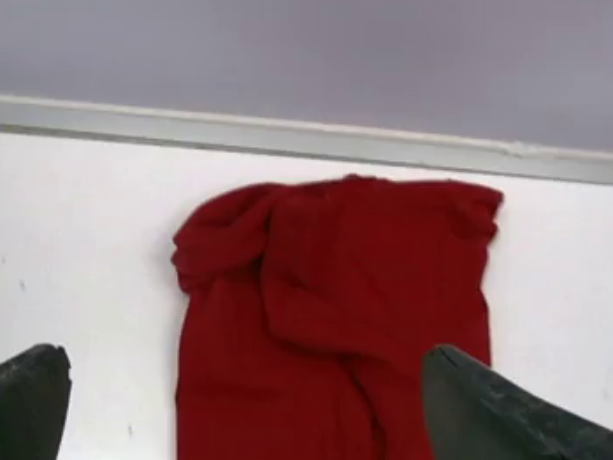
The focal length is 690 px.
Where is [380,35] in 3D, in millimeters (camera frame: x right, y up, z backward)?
(54, 144, -527)

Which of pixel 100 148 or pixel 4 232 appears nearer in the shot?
pixel 4 232

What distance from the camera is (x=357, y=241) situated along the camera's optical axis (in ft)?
1.763

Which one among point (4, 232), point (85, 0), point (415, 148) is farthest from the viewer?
point (415, 148)

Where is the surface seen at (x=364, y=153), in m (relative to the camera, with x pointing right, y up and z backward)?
(0.050, 0.066, -0.618)

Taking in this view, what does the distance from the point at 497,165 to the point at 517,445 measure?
1.858 ft

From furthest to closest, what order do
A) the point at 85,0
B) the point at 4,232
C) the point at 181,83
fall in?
the point at 181,83 > the point at 4,232 > the point at 85,0

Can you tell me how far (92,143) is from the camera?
58.7 cm

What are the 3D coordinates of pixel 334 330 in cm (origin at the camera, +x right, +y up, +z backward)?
(2.0, -7.5, -50.3)

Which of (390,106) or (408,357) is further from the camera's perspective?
(390,106)

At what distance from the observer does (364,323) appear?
1.684 ft

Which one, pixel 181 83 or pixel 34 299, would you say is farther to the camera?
pixel 181 83

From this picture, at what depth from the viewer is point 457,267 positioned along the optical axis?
0.552 metres

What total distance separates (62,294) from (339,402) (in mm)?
229

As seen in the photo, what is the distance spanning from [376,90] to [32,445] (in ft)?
1.649

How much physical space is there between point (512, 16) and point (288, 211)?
0.211 meters

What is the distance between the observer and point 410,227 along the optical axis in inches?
21.85

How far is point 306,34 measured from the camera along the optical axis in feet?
1.728

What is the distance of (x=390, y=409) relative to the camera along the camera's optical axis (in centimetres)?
49.5

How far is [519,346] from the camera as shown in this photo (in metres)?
0.549

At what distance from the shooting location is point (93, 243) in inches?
21.46

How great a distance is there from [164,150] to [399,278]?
228 mm

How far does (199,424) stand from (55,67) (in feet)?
1.038
